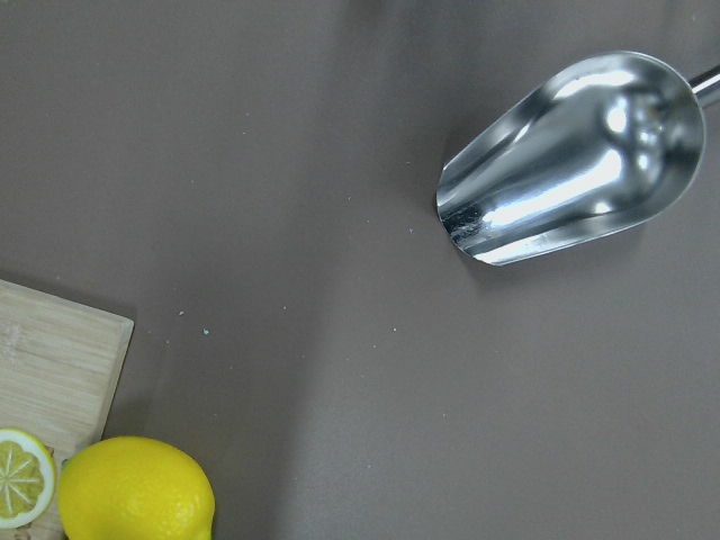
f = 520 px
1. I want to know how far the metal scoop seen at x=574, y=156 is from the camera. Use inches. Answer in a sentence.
Measured from the camera, the metal scoop seen at x=574, y=156 is 12.0 in away.
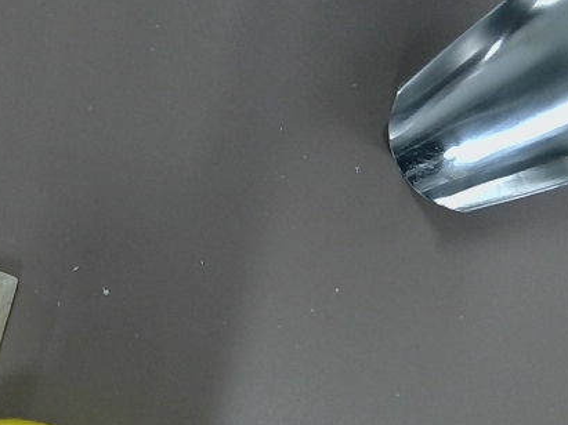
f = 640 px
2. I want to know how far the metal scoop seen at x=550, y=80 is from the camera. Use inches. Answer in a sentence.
Measured from the camera, the metal scoop seen at x=550, y=80 is 12.0 in away.
